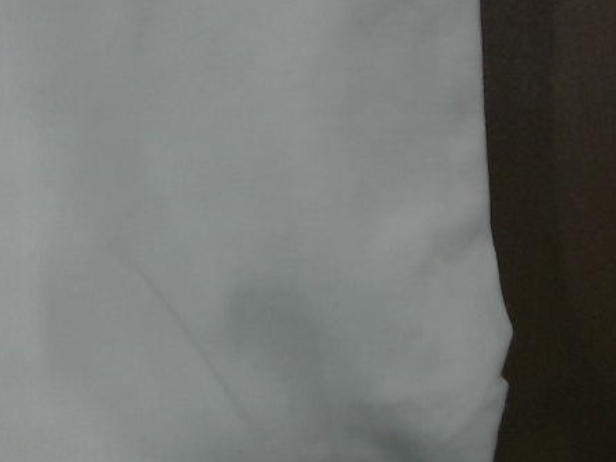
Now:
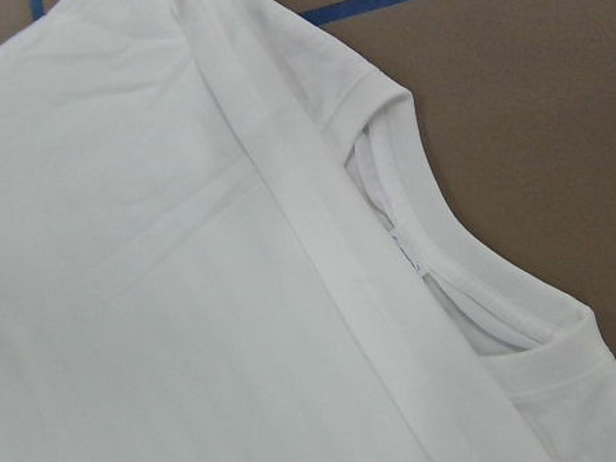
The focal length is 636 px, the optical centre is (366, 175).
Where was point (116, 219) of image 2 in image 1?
out of view
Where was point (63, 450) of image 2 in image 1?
out of view
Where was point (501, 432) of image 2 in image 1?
out of view
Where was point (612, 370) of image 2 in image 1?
out of view
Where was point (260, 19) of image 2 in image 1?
out of view
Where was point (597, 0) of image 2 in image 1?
out of view
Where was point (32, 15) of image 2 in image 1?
out of view
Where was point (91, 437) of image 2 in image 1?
out of view
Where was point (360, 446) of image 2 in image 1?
out of view
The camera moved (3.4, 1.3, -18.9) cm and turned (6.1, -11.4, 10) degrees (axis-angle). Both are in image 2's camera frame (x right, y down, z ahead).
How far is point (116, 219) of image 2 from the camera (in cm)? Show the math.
Match in image 1: out of view, so can't triangulate
Estimated depth ~ 38.8 cm
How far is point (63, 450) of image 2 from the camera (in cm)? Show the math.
Match in image 1: out of view, so can't triangulate
Estimated depth ~ 39.0 cm
